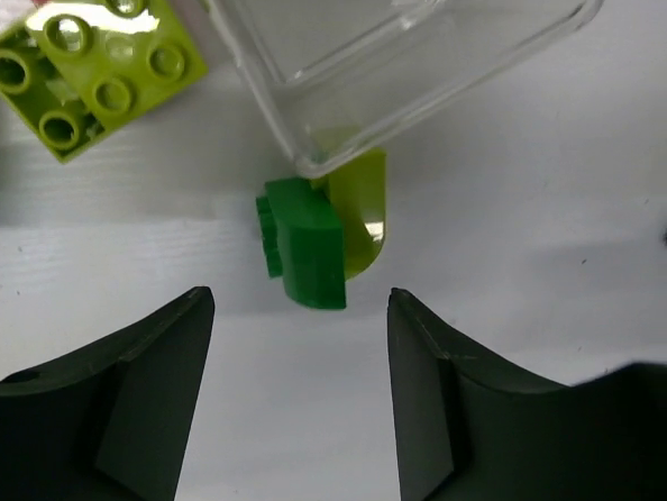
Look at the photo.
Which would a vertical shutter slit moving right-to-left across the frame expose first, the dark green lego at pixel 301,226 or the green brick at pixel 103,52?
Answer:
the dark green lego
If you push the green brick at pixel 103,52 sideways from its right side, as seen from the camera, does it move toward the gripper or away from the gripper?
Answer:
away from the gripper
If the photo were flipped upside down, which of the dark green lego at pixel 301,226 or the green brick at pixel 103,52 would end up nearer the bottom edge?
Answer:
the green brick
